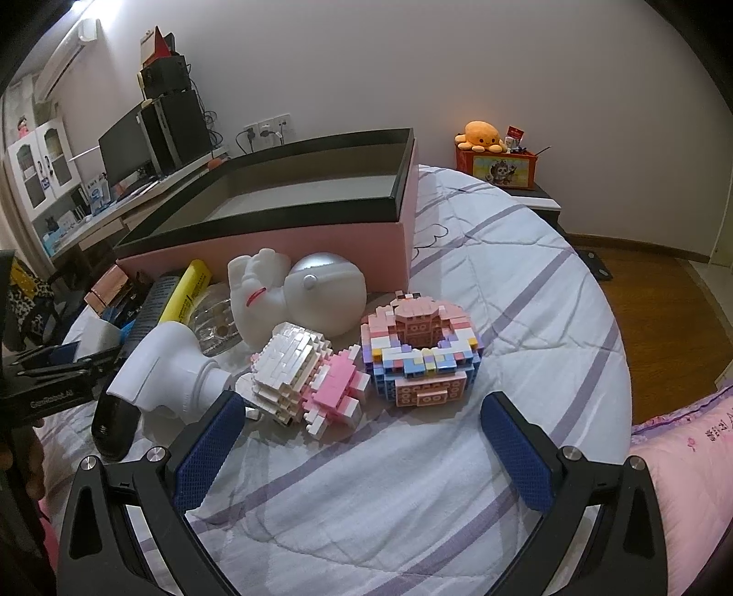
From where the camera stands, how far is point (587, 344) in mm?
112

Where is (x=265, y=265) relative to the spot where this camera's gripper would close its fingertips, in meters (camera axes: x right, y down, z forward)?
(-0.047, -0.060, 0.000)

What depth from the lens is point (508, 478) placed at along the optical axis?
80mm

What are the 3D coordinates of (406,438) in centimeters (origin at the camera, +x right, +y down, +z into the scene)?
(1.8, 4.8, 10.1)

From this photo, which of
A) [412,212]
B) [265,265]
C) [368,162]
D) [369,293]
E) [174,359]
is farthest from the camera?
[368,162]

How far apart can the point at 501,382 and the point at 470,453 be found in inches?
1.39

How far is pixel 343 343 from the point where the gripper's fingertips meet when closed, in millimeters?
27

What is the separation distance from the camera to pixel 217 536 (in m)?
0.076

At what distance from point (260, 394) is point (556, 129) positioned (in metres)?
1.524

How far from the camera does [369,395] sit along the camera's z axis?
0.117m

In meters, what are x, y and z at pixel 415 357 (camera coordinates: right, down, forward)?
(0.020, 0.016, 0.105)

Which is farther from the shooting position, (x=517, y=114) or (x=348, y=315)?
(x=517, y=114)

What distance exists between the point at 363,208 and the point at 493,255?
0.323 ft

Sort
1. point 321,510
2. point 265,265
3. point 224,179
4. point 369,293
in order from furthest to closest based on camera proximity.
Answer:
point 224,179
point 369,293
point 265,265
point 321,510

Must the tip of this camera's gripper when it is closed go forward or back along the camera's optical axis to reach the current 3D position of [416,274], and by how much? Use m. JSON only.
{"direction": "forward", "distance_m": 0.042}

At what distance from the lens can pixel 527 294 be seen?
144mm

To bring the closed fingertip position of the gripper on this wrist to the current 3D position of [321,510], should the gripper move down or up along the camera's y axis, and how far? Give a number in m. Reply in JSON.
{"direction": "down", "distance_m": 0.035}

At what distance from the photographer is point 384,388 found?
0.362ft

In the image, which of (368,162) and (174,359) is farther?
(368,162)

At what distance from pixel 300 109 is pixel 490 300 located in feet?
4.209

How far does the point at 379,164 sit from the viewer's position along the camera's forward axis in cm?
31.1

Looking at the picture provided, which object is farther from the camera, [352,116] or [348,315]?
[352,116]

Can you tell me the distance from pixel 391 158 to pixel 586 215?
154.0cm

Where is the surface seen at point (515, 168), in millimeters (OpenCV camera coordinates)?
(618, -582, 897)

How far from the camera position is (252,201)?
32.6cm

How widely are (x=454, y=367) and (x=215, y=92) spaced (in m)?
1.529

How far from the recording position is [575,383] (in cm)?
9.9
